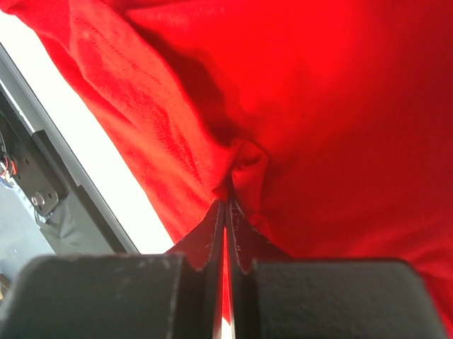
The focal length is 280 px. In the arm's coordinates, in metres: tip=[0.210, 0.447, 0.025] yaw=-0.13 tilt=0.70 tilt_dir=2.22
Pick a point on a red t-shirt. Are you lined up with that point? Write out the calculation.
Red t-shirt: pixel (316, 102)
Where the gripper would land if lowered vertically: (232, 199)
Gap right in the picture ≈ 0.041 m
Gap up in the picture ≈ 0.057 m
Picture right, in the arm's axes = (cos(yaw), sin(yaw)) = (cos(-0.13), sin(-0.13)) = (0.992, -0.130)
Picture up, in the arm's axes = (-sin(yaw), cos(yaw)) = (0.130, 0.992)
Move = gap right × picture right + gap up × picture up = 0.041 × (0.992, -0.130) + 0.057 × (0.130, 0.992) = (0.048, 0.051) m
New position = tip + move = (0.210, 0.447) + (0.048, 0.051) = (0.258, 0.498) m
Distance to move = √(0.048² + 0.051²) = 0.070 m
Lined up (within 0.02 m)? 0.070 ≥ 0.02, so no
